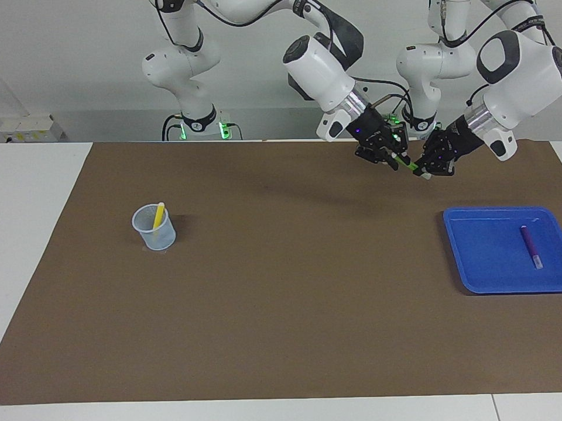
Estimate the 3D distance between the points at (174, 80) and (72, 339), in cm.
76.9
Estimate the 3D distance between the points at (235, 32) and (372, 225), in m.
1.093
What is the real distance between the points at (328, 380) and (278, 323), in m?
0.174
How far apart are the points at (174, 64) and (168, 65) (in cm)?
1.6
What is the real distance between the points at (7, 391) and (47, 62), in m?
1.464
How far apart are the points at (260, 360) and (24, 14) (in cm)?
167.2
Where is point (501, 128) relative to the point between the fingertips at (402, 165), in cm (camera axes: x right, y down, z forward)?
14.7, -4.8, -16.0
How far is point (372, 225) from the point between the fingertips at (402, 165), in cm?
25.8
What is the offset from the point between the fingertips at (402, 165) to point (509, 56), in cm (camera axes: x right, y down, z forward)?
14.0, -16.8, -20.2
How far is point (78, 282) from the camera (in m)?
0.926
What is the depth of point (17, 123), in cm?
184.4
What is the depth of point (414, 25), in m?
1.568
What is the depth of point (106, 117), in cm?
190.1
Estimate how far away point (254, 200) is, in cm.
109.2
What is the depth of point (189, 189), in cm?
110.9
